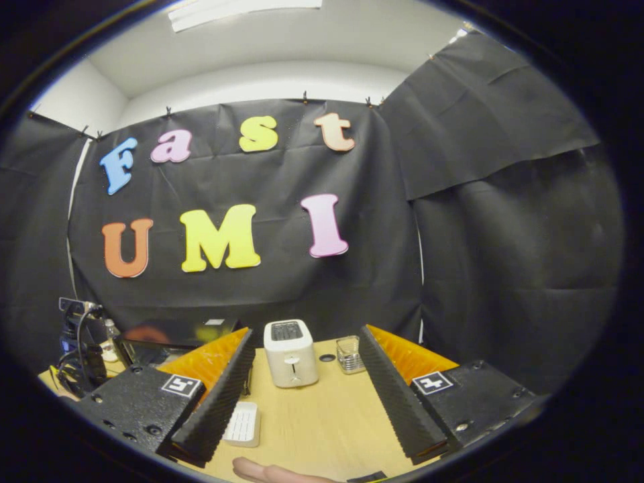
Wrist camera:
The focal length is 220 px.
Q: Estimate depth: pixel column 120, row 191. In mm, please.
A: approximately 714 mm
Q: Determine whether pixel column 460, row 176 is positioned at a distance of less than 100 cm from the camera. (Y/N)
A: Y
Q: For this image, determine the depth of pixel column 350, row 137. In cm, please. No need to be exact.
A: approximately 102 cm
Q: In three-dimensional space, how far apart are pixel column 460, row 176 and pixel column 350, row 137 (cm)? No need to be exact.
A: approximately 62 cm
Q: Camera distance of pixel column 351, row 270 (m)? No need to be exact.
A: approximately 0.96 m
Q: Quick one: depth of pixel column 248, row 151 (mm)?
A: approximately 927 mm
